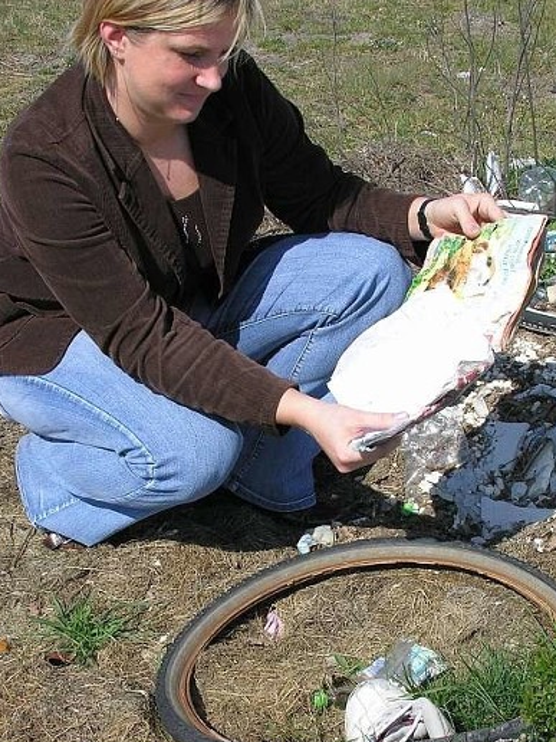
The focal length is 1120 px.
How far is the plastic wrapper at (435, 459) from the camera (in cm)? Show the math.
Edges: (424, 420), (424, 511)
Actual size ≈ 27.8 cm
Apparent size = 511 − 420 = 91 px
Distance from the camera = focal length × actual size / apparent size = 1120 × 27.8 / 91 = 342.2 cm
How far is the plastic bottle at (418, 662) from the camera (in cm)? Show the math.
Edges: (383, 666), (446, 666)
Actual size ≈ 14.8 cm
Apparent size = 446 − 383 = 63 px
Distance from the camera = focal length × actual size / apparent size = 1120 × 14.8 / 63 = 263.1 cm
